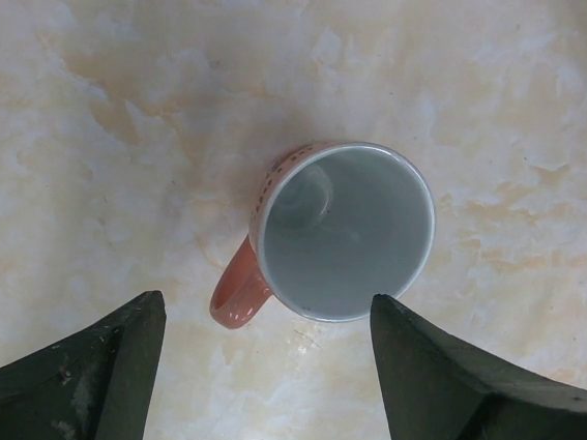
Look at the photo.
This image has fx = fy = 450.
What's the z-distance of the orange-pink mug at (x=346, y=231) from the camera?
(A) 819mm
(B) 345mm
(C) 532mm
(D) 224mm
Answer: D
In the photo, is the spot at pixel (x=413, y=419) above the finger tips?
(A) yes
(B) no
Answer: B
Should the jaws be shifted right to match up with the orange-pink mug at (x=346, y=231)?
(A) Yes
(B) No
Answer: A
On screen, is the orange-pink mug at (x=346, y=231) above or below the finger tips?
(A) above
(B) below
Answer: A
